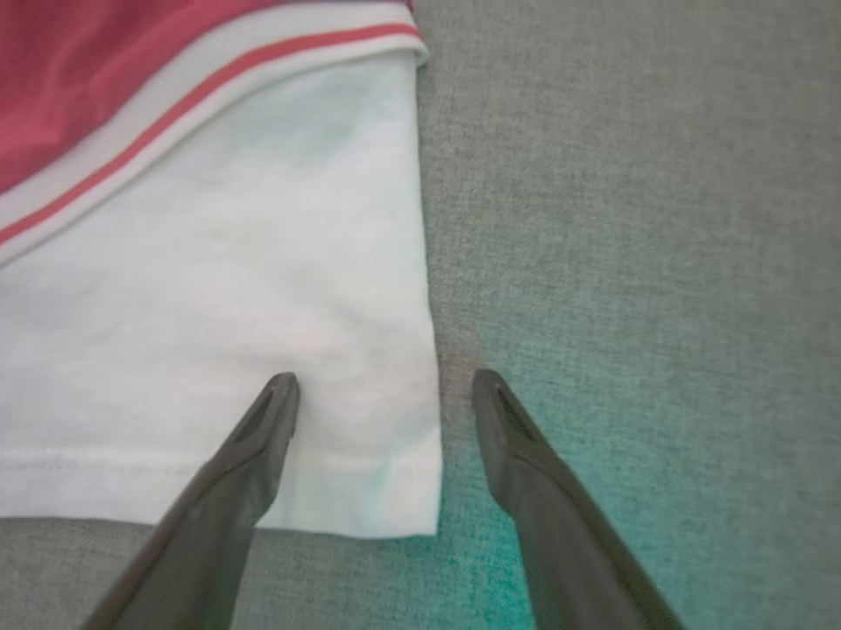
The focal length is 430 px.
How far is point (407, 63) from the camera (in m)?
0.12
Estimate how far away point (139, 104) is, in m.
0.11
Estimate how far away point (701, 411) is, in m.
0.10
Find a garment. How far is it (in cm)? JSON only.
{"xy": [187, 261], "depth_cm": 11.0}
